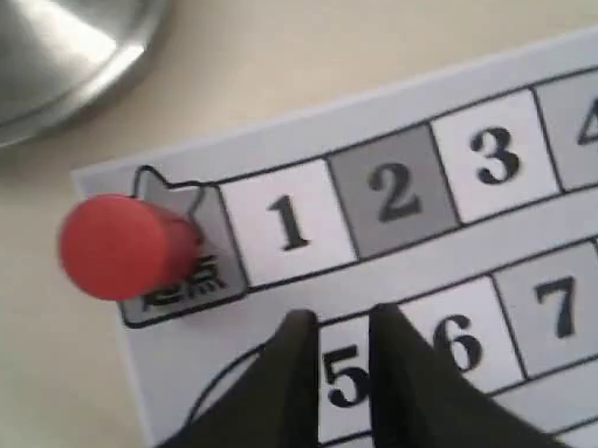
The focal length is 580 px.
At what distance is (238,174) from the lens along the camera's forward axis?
242mm

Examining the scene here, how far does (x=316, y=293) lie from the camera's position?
24.0 cm

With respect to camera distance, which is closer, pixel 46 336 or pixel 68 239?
pixel 68 239

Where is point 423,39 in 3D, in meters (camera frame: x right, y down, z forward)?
(0.053, -0.079, 0.243)

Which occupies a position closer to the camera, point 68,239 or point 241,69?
point 68,239

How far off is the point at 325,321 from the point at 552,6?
0.541ft

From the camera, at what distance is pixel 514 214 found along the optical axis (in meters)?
0.241

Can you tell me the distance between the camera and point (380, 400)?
0.336ft

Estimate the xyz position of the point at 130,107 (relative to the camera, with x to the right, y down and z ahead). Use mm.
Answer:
(-70, -49, 243)

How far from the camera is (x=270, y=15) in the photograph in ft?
0.803

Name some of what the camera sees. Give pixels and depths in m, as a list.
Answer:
- bowl (42, 40): 0.243 m

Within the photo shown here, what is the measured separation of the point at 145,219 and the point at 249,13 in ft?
0.357

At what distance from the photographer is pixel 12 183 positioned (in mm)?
242

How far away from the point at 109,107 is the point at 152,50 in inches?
1.16

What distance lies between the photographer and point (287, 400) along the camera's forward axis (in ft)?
0.263

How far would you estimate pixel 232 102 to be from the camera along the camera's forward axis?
0.243 meters

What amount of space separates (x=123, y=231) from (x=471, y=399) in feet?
0.444
